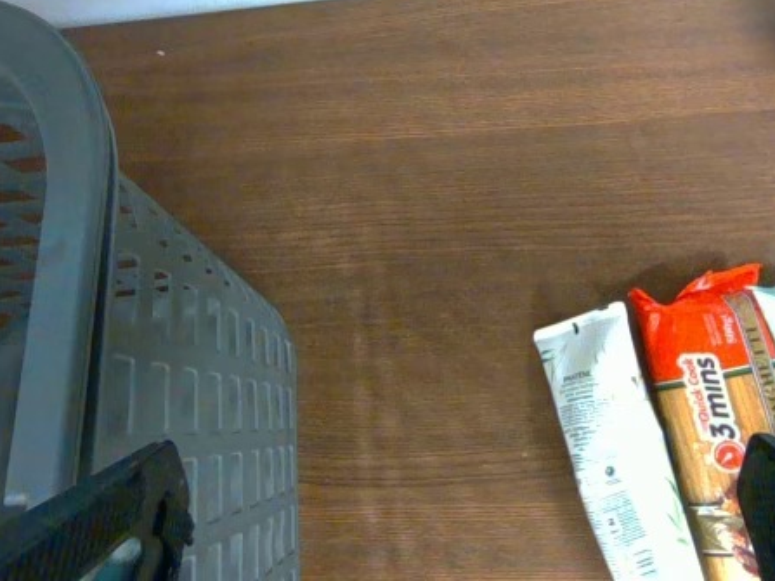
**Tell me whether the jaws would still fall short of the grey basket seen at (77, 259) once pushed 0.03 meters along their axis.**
Yes

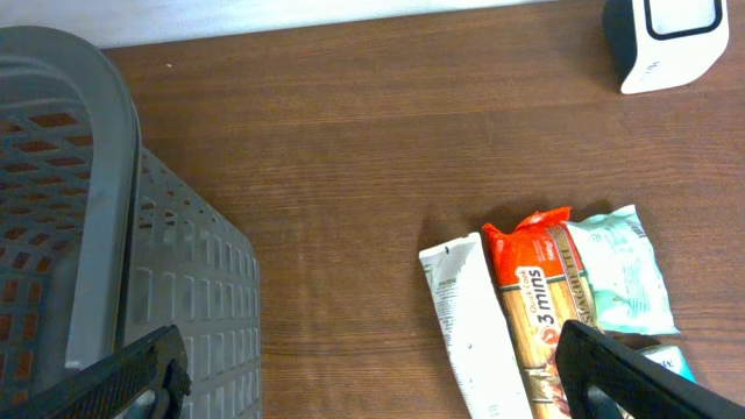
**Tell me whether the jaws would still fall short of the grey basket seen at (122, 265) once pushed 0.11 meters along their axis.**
No

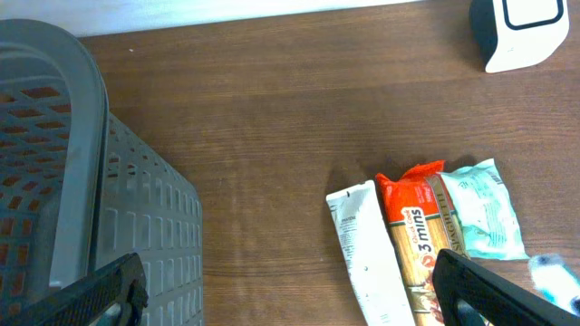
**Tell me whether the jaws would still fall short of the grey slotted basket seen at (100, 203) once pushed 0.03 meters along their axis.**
Yes

